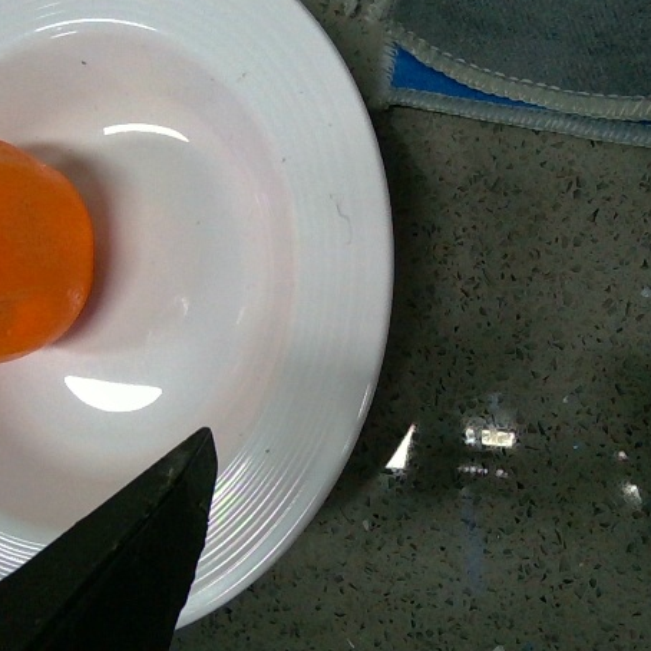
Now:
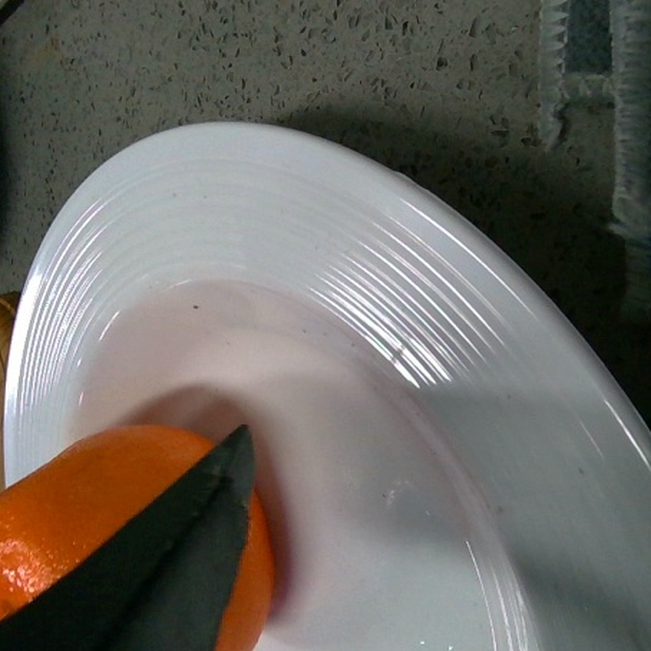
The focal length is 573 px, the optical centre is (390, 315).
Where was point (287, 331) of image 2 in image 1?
[154, 96]
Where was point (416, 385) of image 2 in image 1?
[248, 97]
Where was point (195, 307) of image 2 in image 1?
[83, 63]
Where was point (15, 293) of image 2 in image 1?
out of view
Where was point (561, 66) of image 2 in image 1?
out of view
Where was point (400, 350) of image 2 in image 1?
[244, 75]
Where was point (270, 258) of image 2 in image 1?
[167, 19]
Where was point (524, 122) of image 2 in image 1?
[338, 2]
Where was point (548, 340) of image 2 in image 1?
[327, 57]
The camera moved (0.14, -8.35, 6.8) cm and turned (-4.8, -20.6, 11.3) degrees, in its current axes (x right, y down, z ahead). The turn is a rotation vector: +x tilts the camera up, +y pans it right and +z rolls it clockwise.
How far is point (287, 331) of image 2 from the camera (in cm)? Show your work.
Match in image 1: (154, 96)
Lens distortion: small
With the camera's turn undone = (154, 96) rotated by (4.8, 20.6, -11.3) degrees = (328, 90)
Parallax in y = 90 - 331 = -241 px
Pixels from centre = 90 - 315 = -225 px
Depth = (focal length * move down - pixels from centre * move ahead) / parallax = (573 * (-8.35) - (-225) * 6.8) / (-241) = (-4784.55 - (-1530)) / (-241) = -3254.55 / (-241) = 13.5 cm
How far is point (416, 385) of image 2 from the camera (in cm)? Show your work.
Match in image 1: (248, 97)
Lens distortion: small
With the camera's turn undone = (248, 97) rotated by (4.8, 20.6, -11.3) degrees = (410, 61)
Parallax in y = 61 - 385 = -324 px
Pixels from centre = 61 - 315 = -254 px
Depth = (focal length * move down - pixels from centre * move ahead) / parallax = (573 * (-8.35) - (-254) * 6.8) / (-324) = (-4784.55 - (-1727.2)) / (-324) = -3057.35 / (-324) = 9.4 cm
